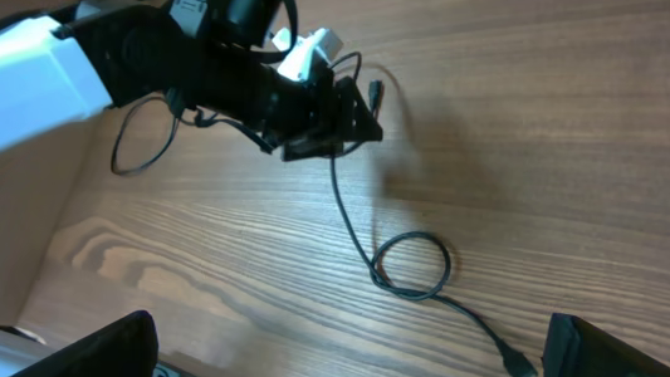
foreground pick, point (387, 165) vs point (3, 362) - Point (3, 362).
spatial distance point (3, 362) to point (664, 352) - 513 millimetres.
camera-to-point (577, 230) distance - 376 millimetres.
camera range to point (239, 248) - 594 millimetres.
camera-to-point (664, 352) distance - 316 millimetres.
point (632, 326) observed depth - 332 millimetres.
